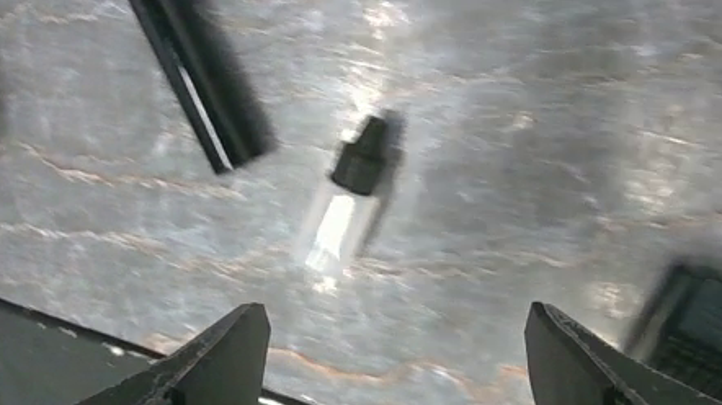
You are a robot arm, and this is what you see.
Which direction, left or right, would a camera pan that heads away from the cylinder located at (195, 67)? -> right
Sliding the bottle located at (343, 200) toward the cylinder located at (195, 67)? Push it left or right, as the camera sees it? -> left
